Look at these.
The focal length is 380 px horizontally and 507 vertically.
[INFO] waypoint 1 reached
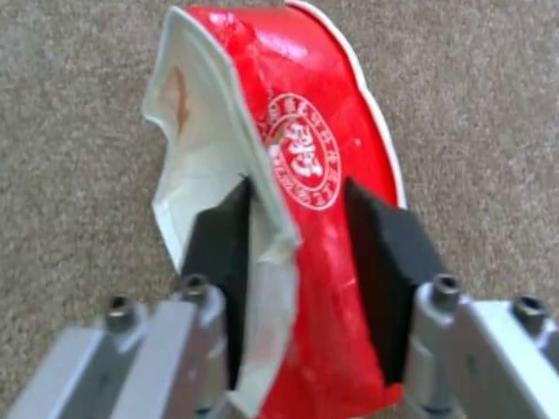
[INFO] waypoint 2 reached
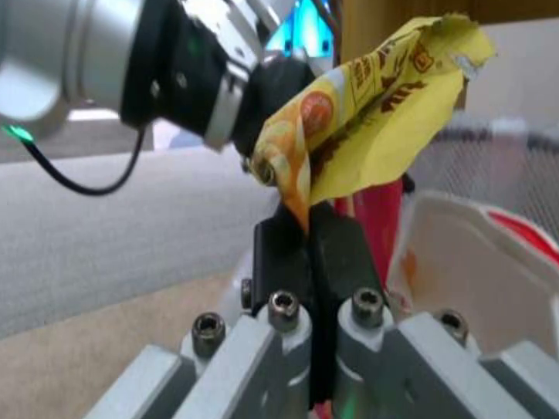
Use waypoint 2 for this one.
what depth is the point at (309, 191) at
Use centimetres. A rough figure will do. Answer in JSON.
{"value_cm": 12}
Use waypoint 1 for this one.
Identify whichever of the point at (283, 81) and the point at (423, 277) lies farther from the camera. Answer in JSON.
{"value": "point at (283, 81)"}
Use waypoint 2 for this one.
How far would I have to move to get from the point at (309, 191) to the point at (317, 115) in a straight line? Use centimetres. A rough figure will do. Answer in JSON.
{"value_cm": 2}
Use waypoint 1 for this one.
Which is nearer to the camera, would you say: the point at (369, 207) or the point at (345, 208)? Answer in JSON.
{"value": "point at (369, 207)"}
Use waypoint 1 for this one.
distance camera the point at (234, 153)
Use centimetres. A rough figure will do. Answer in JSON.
{"value_cm": 13}
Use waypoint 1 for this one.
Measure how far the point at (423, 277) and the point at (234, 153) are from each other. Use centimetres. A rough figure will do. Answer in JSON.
{"value_cm": 7}
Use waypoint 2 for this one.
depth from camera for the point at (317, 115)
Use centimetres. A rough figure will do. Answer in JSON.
{"value_cm": 13}
